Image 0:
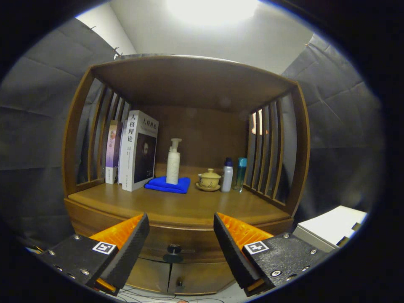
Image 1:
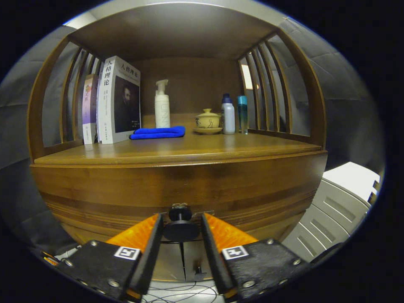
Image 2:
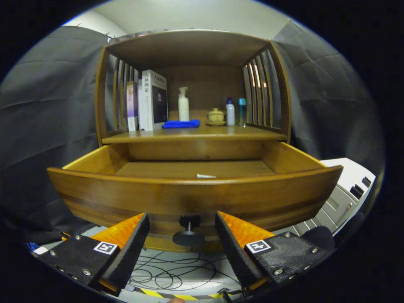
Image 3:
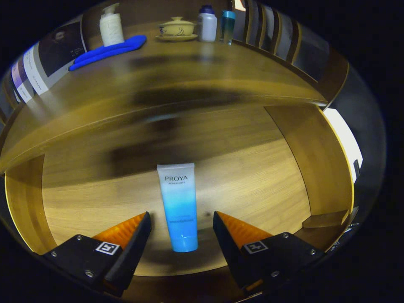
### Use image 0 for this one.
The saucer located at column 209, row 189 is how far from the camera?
The saucer located at column 209, row 189 sits 44.8 cm from the camera.

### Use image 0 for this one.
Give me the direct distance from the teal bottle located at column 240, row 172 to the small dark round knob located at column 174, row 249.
The small dark round knob located at column 174, row 249 lies at a distance from the teal bottle located at column 240, row 172 of about 37.6 cm.

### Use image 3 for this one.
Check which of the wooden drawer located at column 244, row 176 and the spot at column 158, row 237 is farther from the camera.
Of the wooden drawer located at column 244, row 176 and the spot at column 158, row 237, the one with the larger depth is the wooden drawer located at column 244, row 176.

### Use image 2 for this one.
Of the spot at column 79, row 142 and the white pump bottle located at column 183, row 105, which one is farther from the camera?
For the white pump bottle located at column 183, row 105 versus the spot at column 79, row 142, the deeper object is the spot at column 79, row 142.

